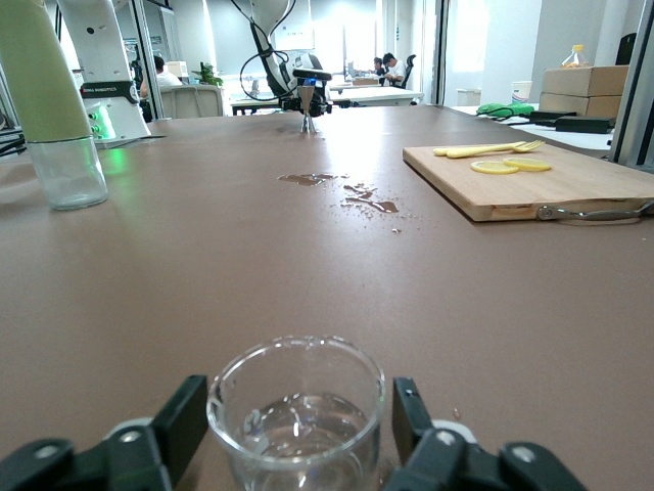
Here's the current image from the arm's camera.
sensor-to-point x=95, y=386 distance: 19.7 centimetres
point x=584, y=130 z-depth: 89.8 centimetres
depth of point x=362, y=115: 138.8 centimetres
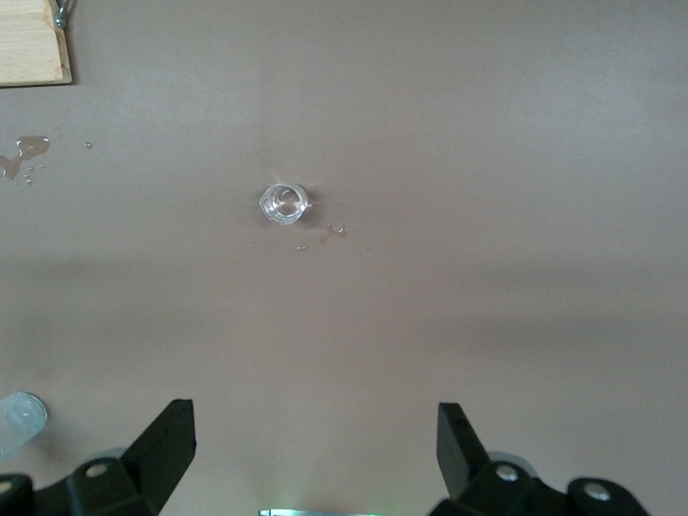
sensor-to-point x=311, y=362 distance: 59.3 centimetres
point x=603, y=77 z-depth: 49.1 centimetres
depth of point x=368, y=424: 61.2 centimetres
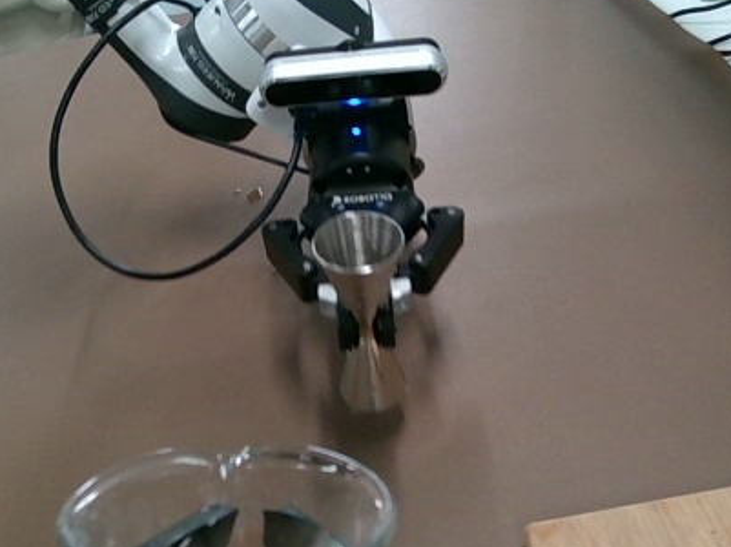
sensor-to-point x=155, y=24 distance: 52.9 centimetres
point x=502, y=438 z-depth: 43.8 centimetres
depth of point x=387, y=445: 44.5 centimetres
